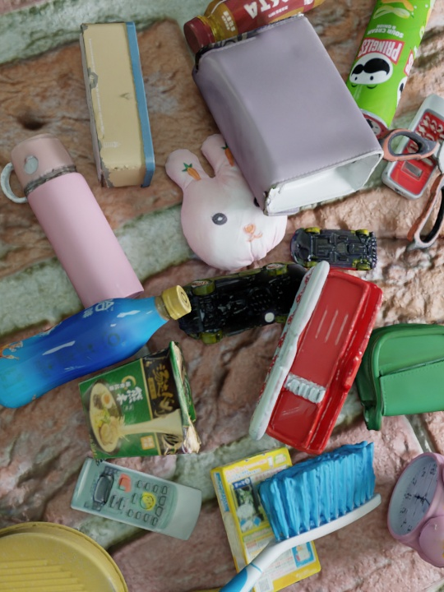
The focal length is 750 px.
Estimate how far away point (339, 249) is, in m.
0.865
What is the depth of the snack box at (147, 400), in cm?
78.1
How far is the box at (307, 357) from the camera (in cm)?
80.2
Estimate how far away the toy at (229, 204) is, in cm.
85.5
